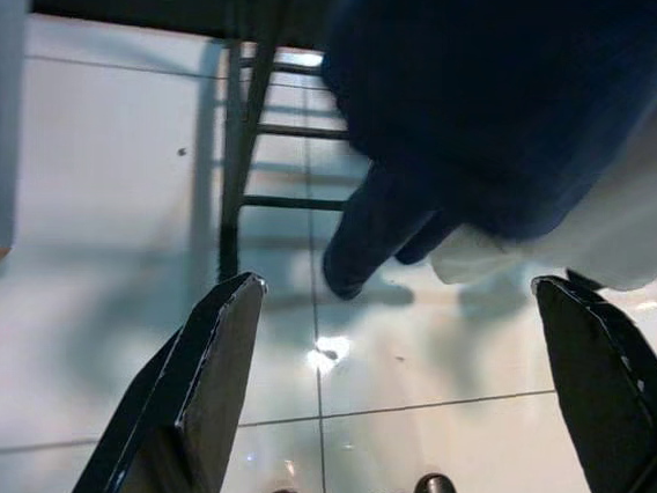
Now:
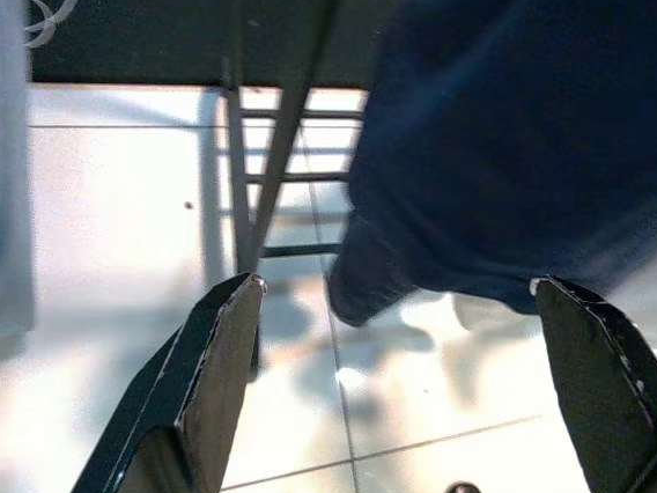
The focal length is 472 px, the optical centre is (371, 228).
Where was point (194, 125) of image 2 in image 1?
[196, 74]
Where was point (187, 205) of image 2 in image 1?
[181, 152]
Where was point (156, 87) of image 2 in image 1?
[159, 32]
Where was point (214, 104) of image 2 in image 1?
[217, 56]
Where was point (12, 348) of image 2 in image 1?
out of view
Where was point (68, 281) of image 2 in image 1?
[55, 215]
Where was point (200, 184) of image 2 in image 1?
[195, 132]
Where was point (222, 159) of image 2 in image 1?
[219, 110]
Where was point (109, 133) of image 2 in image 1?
[107, 73]
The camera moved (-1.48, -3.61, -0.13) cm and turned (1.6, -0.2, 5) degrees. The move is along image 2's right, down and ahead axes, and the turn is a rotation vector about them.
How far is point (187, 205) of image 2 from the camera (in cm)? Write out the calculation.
Match in image 1: (181, 152)
Lens distortion: small
Corrected for the turn = (181, 152) rotated by (-1.6, 0.2, -5) degrees = (178, 182)
Parallax in y = 182 − 205 = -23 px
Pixels from centre = 182 − 228 = -46 px
Depth = (focal length × move down − pixels from centre × move ahead) ÷ parallax = (472 × (-3.61) − (-46) × (-0.13)) ÷ (-23) = (-1703.92 − 5.98) ÷ (-23) = -1709.9 ÷ (-23) = 74.3 cm
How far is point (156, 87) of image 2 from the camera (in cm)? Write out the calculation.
Match in image 1: (159, 32)
Lens distortion: small
Corrected for the turn = (159, 32) rotated by (-1.6, 0.2, -5) degrees = (148, 66)
Parallax in y = 66 − 87 = -21 px
Pixels from centre = 66 − 228 = -162 px
Depth = (focal length × move down − pixels from centre × move ahead) ÷ parallax = (472 × (-3.61) − (-162) × (-0.13)) ÷ (-21) = (-1703.92 − 21.06) ÷ (-21) = -1724.98 ÷ (-21) = 82.1 cm
